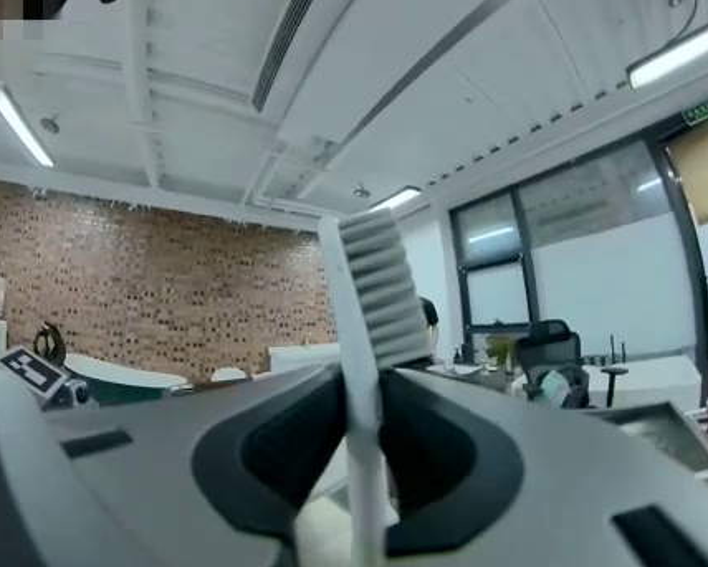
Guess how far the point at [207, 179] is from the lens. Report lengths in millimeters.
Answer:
2818 mm
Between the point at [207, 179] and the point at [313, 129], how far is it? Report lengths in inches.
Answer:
81 in
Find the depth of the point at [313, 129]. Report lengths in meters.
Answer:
1.58 m
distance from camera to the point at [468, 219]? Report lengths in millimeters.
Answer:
3167 mm
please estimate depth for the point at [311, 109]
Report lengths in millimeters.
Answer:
1382 mm
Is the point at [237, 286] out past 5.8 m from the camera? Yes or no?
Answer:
no
